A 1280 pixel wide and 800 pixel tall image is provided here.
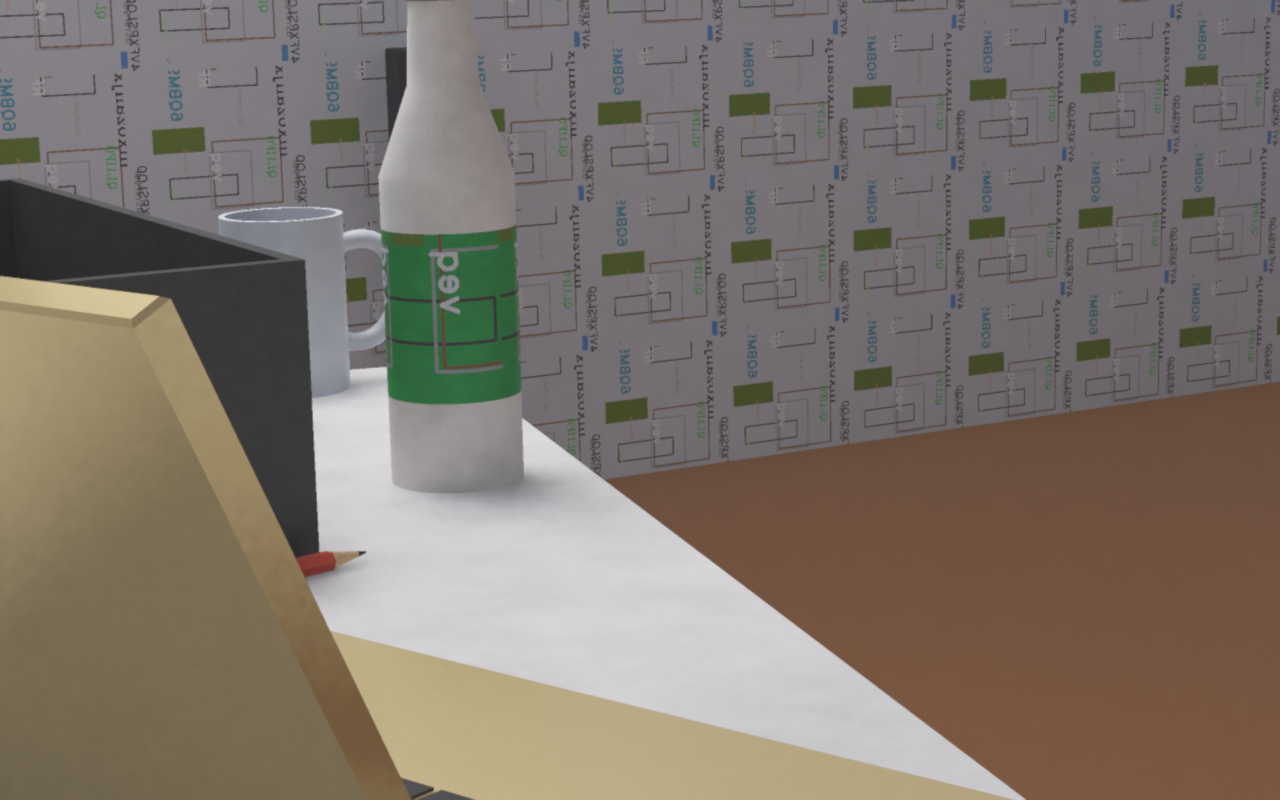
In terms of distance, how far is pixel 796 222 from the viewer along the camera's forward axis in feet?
16.50

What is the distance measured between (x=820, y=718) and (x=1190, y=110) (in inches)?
195.77

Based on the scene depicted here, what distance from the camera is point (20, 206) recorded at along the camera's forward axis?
4.067 feet

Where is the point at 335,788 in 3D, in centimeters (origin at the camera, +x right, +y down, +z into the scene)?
(-5.2, 6.6, 40.3)

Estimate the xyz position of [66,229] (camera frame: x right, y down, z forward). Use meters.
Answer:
(-0.282, -0.084, 1.171)

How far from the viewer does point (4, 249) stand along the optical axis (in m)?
1.25

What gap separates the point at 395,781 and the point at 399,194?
2.128 ft

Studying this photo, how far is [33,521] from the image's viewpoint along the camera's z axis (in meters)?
0.41

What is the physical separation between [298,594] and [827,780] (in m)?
0.30

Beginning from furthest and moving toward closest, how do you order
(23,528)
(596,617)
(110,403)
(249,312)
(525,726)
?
(249,312) → (596,617) → (525,726) → (23,528) → (110,403)

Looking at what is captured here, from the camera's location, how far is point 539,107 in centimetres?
469.8

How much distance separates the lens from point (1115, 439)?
16.972ft

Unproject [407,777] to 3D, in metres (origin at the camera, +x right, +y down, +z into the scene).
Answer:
(-0.065, 0.105, 0.663)

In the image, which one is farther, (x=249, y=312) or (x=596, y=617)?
(x=249, y=312)

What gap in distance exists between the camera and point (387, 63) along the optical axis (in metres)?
4.51

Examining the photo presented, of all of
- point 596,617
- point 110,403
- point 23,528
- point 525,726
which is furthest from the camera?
point 596,617

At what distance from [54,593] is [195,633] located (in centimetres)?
3.8

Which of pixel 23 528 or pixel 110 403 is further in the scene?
pixel 23 528

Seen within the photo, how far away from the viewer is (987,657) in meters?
3.66

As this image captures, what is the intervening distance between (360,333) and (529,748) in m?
0.65

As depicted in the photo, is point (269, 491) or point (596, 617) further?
point (269, 491)

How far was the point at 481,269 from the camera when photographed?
40.73 inches

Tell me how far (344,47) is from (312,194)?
0.928 feet
